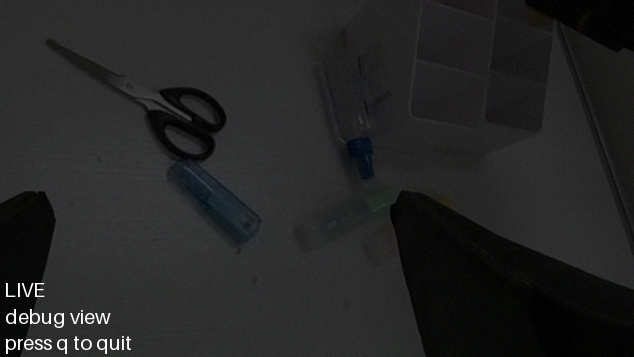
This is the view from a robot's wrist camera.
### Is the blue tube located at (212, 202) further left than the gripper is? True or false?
true

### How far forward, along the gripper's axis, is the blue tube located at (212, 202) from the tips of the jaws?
16.5 centimetres or so.

